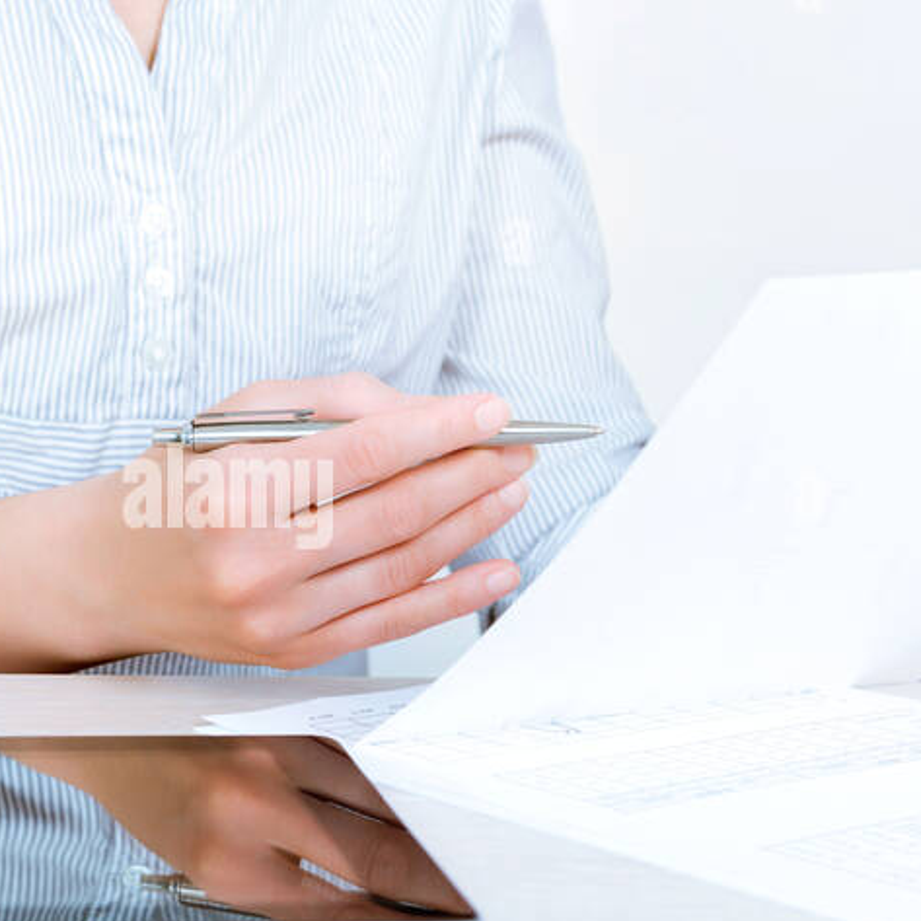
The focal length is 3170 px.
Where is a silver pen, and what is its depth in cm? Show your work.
Position in the image: (310, 423)
Opposite edges: (162, 433), (598, 429)
Size in pixels = √((598 − 162)² + (433 − 429)²) = 436 px
True size ≈ 11.6 cm
Distance from the camera = focal length × true size / size in pixels = 3170 × 11.6 / 436 = 84.3 cm
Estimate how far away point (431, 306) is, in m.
1.259
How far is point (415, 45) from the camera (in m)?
1.251
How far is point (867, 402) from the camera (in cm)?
83.2
